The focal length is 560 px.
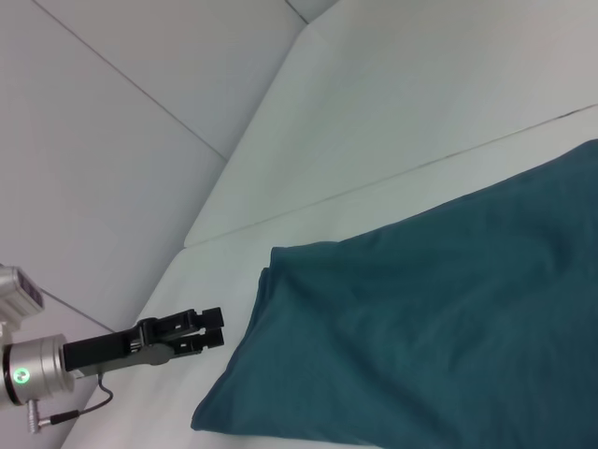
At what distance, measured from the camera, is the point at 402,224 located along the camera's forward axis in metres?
0.513

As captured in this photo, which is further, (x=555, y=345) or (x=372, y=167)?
(x=372, y=167)

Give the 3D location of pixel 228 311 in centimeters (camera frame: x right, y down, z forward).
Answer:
(-9.2, 10.3, 68.7)

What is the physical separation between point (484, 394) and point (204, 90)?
0.877 m

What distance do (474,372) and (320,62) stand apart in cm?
77.3

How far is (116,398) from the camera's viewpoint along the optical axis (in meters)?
0.788

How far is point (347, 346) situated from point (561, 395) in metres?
0.190

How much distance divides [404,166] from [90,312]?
0.601 m

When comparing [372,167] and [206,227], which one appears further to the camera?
[206,227]

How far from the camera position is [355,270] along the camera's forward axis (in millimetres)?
518

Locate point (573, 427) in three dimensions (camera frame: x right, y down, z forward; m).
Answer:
(0.137, 0.102, 0.290)

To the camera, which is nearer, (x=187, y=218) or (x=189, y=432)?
(x=189, y=432)

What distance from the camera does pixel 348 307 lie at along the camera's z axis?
0.492 metres

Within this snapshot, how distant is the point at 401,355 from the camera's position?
0.414 m

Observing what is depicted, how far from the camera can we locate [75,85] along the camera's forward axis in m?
0.935

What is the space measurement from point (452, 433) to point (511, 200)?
0.179 m

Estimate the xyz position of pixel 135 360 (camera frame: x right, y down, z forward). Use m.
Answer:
(-0.169, 0.134, 0.571)

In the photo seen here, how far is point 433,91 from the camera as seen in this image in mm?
627

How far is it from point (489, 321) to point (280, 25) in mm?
968

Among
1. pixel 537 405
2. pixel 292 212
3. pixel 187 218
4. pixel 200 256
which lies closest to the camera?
pixel 537 405

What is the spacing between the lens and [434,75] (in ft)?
2.129

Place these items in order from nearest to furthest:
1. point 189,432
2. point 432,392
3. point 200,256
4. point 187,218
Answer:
point 432,392 < point 189,432 < point 200,256 < point 187,218

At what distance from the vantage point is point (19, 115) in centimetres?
88.2
